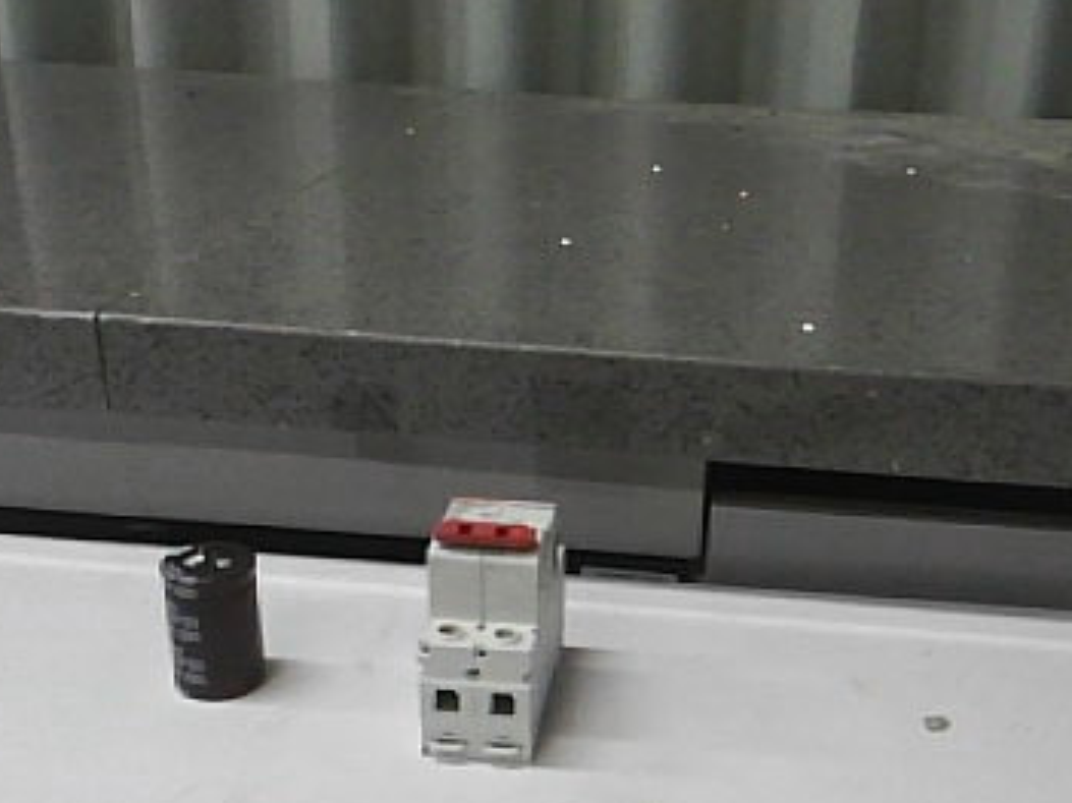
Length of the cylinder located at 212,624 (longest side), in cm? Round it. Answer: 5cm.
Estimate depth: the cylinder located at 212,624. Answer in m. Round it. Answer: 0.50m.
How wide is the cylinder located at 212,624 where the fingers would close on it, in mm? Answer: 29mm.
